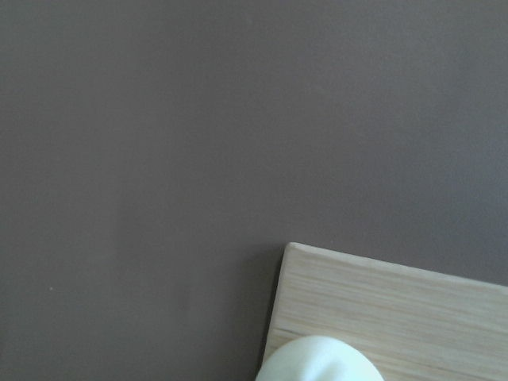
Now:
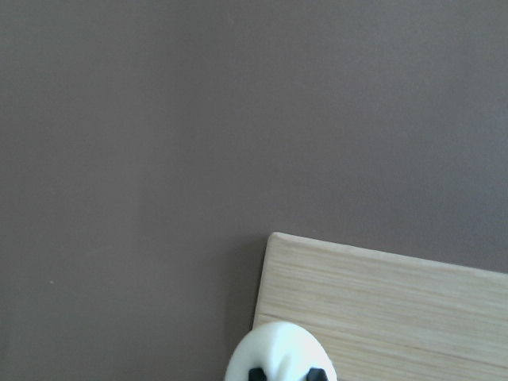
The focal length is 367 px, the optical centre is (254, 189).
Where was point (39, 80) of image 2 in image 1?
[44, 75]
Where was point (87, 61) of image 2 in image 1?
[96, 56]
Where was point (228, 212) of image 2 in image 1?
[242, 219]
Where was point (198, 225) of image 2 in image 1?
[210, 232]
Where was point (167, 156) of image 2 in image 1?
[179, 159]
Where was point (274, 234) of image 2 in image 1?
[291, 245]
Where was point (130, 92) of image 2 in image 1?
[141, 90]
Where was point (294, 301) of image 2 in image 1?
[311, 316]
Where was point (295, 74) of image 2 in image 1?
[315, 77]
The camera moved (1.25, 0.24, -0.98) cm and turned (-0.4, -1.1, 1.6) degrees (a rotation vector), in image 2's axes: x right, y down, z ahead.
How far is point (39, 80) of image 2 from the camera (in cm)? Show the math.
Same point in image 1: (44, 75)
Lens distortion: small
Corrected for the turn = (44, 75) rotated by (0.4, 1.1, -1.6) degrees = (50, 79)
Disparity in x = 50 − 39 = 11 px
Pixels from centre = 50 − 254 = -204 px
Depth = (focal length × move right − pixels from centre × move ahead) / disparity = (367 × 1.25 − (-204) × (-0.98)) / 11 = (458.75 − 199.92) / 11 = 258.83 / 11 = 23.5 cm
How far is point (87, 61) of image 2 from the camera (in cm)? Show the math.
Same point in image 1: (96, 56)
Lens distortion: small
Corrected for the turn = (96, 56) rotated by (0.4, 1.1, -1.6) degrees = (100, 59)
Disparity in x = 100 − 87 = 13 px
Pixels from centre = 100 − 254 = -154 px
Depth = (focal length × move right − pixels from centre × move ahead) / disparity = (367 × 1.25 − (-154) × (-0.98)) / 13 = (458.75 − 150.92) / 13 = 307.83 / 13 = 23.7 cm
